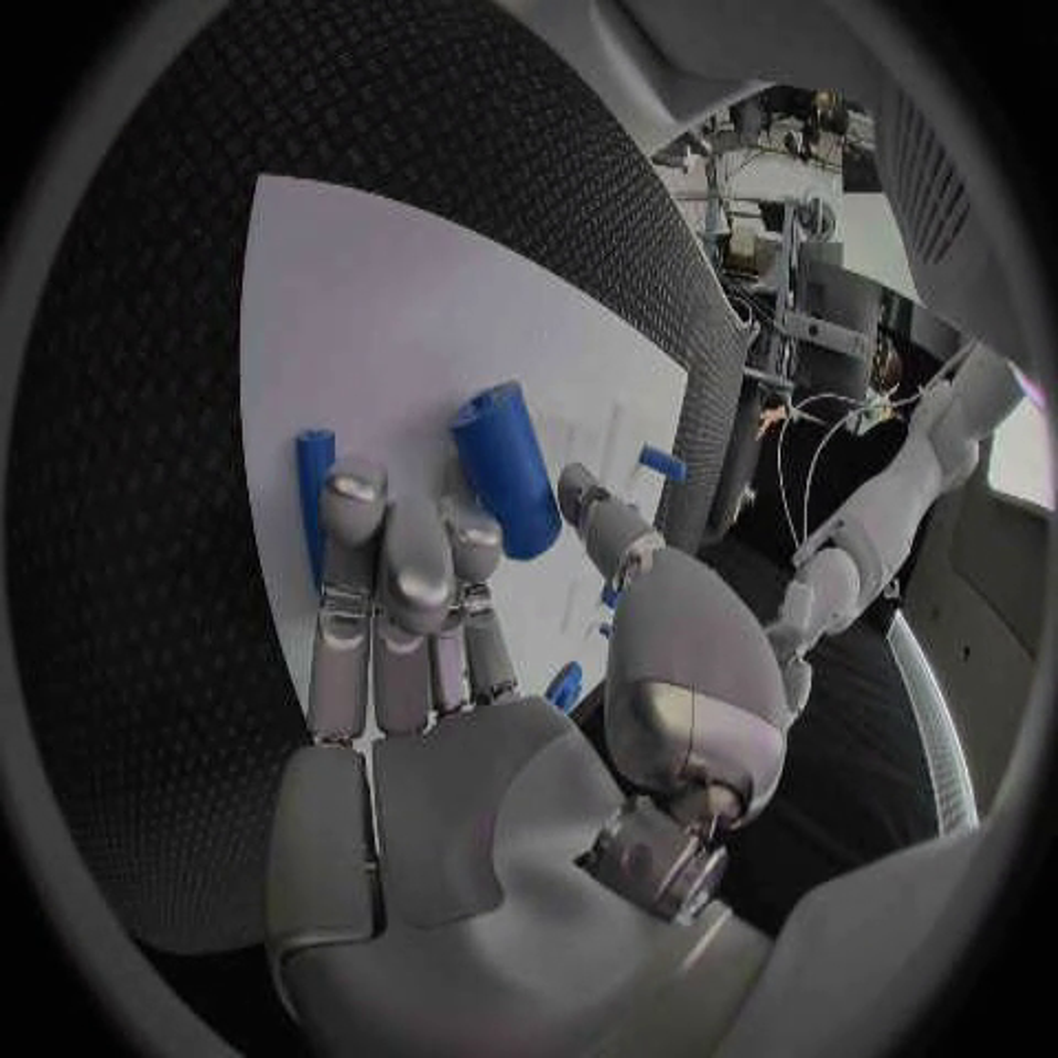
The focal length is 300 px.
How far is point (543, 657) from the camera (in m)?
0.271
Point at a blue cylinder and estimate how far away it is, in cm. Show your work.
Position in the image: (501, 457)
Edges: (470, 486), (544, 462)
Size in pixels = sqrt((544 - 470)**2 + (486 - 462)**2) = 78 px
Real size ~ 3.3 cm
Depth = focal length * real size / size in pixels = 300 * 3.3 / 78 = 12.7 cm
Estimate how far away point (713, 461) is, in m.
0.531
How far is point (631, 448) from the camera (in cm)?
24.8
